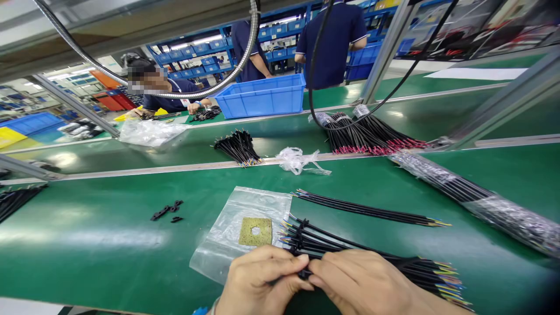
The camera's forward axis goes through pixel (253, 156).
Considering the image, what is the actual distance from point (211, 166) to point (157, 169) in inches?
9.43

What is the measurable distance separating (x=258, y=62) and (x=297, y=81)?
86.1cm

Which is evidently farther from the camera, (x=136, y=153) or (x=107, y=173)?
(x=136, y=153)

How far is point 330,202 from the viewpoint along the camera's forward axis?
1.055 ft

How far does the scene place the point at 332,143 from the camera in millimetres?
483

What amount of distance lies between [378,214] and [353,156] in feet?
0.748

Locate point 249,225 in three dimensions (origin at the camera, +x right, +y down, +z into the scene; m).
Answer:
(-0.008, 0.206, 0.311)

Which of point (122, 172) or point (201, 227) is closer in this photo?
point (201, 227)

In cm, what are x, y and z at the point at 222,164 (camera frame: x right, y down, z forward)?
(-10.9, 3.6, 50.5)

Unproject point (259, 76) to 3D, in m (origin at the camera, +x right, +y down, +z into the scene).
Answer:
(0.080, -1.218, 1.560)

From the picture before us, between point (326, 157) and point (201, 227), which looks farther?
point (326, 157)

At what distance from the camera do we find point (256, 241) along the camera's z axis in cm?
28.2

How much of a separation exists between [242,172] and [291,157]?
0.175 meters

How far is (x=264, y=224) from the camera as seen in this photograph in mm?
307

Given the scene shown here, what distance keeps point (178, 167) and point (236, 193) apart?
30.6 centimetres

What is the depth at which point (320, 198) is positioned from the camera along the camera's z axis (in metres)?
0.333

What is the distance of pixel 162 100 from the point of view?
1179 millimetres

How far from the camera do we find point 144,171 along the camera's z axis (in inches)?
22.35

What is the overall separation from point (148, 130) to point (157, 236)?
71.1 cm

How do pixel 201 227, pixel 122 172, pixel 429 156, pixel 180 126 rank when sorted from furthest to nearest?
pixel 180 126, pixel 122 172, pixel 429 156, pixel 201 227

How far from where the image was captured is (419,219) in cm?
26.6

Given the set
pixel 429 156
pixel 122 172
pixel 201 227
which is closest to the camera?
pixel 201 227

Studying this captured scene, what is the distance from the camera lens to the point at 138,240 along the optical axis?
0.338 meters
